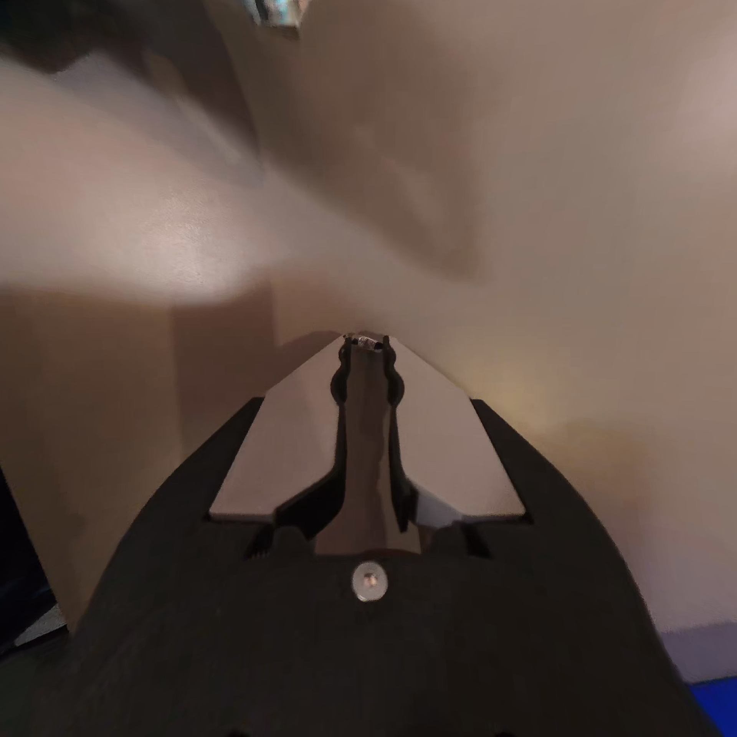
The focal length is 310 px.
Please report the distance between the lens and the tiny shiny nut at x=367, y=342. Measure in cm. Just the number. 15.3
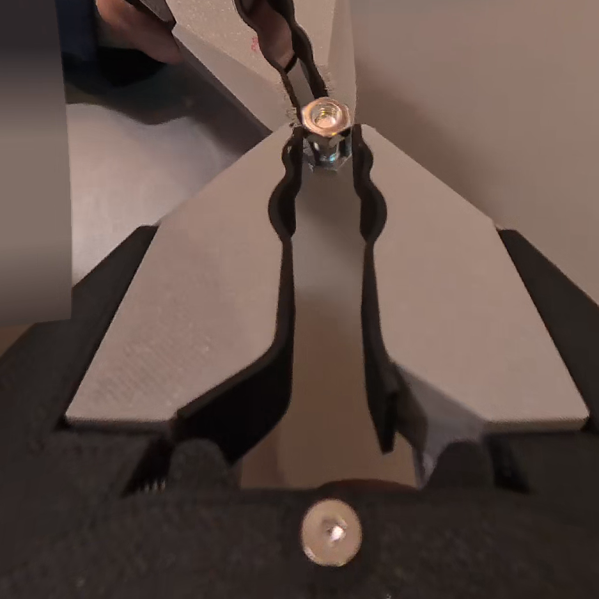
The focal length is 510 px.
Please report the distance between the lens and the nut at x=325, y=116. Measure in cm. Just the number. 13.8
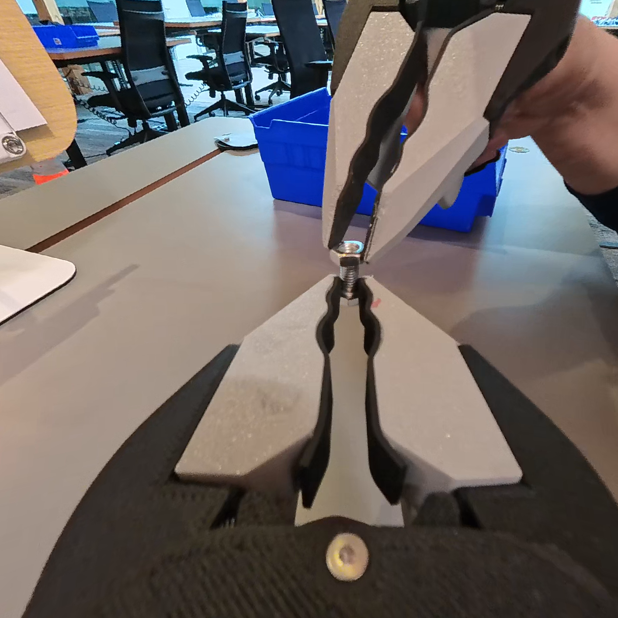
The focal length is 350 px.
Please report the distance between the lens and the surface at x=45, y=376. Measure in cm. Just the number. 27.9
